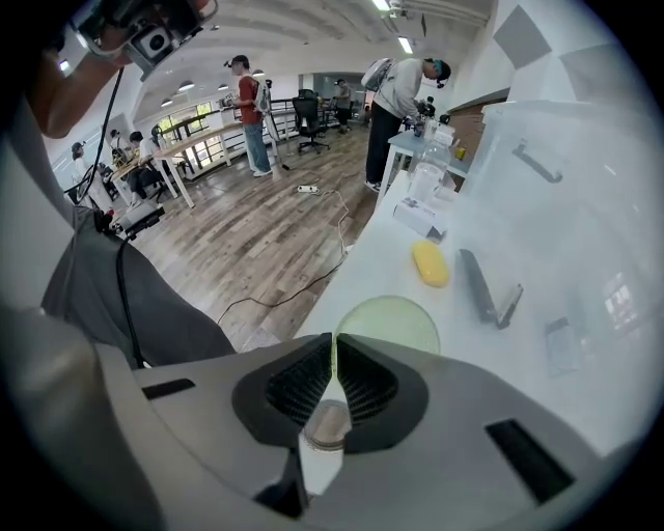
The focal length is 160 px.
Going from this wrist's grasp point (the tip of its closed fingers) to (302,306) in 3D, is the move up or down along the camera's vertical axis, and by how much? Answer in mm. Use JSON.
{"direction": "down", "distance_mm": 235}

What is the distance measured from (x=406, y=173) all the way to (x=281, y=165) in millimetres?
2441

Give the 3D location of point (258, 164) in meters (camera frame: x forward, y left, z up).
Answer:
(1.932, 1.081, 1.405)

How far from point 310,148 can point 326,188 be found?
177.0 centimetres

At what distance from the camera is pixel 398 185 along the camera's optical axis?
440 millimetres

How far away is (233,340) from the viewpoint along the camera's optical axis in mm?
820

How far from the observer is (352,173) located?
2149 mm

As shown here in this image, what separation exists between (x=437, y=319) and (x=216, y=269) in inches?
55.88

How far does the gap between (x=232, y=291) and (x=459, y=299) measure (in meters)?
1.225

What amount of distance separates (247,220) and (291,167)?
4.396 ft

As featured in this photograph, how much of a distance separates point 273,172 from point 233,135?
1761 millimetres

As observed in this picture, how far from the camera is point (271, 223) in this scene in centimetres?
141.8

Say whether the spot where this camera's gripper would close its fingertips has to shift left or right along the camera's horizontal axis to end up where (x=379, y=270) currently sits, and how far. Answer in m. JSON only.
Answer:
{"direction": "right", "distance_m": 0.081}

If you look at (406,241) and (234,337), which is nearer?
(406,241)

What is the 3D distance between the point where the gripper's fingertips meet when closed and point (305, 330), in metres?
0.100

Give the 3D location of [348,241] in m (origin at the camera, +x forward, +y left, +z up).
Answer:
(1.330, -0.121, 0.177)

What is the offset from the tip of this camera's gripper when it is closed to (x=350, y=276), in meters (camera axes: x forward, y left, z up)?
(0.137, -0.032, 0.030)

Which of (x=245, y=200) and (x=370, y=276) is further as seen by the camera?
(x=245, y=200)

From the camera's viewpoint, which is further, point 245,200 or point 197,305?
point 245,200

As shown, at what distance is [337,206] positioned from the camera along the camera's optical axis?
1615 millimetres

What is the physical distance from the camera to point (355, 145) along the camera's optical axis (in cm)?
308.4

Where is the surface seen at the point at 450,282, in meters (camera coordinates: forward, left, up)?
(0.242, -0.208, -0.037)

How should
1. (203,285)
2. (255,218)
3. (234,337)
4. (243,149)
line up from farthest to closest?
(243,149) → (255,218) → (203,285) → (234,337)

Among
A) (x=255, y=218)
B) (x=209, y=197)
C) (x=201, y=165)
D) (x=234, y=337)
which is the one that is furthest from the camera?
(x=201, y=165)

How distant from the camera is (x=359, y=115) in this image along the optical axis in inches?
181.47

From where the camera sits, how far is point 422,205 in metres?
0.315

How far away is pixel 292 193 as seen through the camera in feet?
5.737
